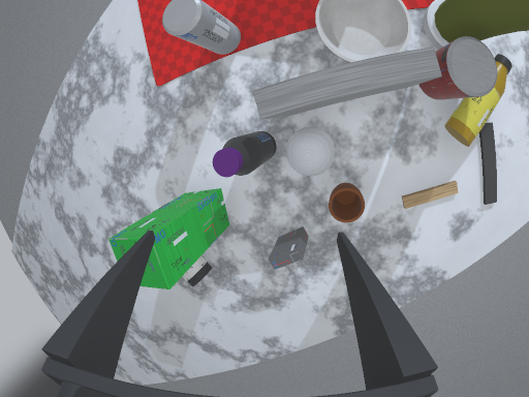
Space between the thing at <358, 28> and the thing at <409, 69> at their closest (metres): 0.005
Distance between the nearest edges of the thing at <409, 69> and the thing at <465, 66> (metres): 0.017
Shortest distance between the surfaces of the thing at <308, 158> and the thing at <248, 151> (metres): 0.021
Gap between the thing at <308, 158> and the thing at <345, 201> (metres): 0.028
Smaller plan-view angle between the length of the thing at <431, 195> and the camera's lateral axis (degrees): 21
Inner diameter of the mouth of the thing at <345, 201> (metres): 0.041
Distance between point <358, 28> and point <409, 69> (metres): 0.152
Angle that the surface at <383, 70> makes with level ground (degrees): 0
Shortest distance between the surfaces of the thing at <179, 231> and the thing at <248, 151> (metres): 0.076
